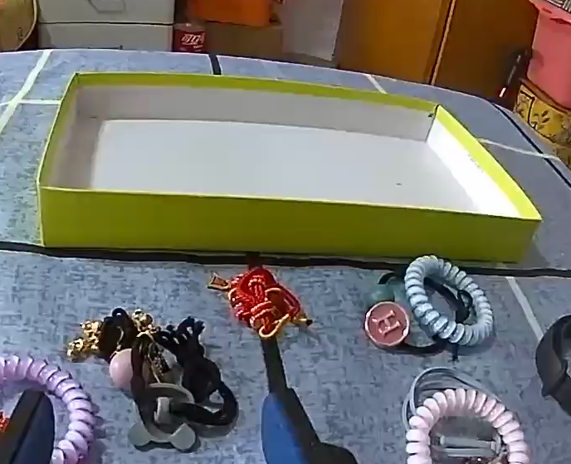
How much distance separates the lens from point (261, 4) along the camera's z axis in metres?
1.551

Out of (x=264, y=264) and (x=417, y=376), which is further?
(x=264, y=264)

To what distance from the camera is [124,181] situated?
27.0 cm

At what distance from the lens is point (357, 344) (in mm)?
212

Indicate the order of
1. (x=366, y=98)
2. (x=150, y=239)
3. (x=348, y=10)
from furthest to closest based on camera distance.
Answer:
(x=348, y=10)
(x=366, y=98)
(x=150, y=239)

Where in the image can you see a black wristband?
(569, 357)

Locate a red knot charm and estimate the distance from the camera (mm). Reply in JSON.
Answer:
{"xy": [257, 300], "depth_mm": 204}

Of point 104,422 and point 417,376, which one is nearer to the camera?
point 104,422

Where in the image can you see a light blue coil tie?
(451, 300)

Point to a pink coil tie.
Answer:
(466, 460)

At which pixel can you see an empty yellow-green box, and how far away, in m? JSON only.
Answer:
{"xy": [280, 224], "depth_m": 0.235}

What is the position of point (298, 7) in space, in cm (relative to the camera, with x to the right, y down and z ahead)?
(8.4, -82.4, 177.3)

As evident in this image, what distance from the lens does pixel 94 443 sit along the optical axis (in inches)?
5.95

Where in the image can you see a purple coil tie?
[70, 388]

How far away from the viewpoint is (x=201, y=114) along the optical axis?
0.345 metres

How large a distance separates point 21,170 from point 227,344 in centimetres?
16.4

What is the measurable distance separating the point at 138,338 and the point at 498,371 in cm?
16.4

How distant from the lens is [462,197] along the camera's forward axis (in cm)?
33.9

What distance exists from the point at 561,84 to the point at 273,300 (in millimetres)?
1082

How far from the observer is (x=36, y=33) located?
1.225 m

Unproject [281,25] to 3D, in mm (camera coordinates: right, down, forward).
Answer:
(16, -693, 1631)

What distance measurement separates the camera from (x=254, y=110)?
0.354m

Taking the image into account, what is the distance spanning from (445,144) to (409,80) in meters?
0.945
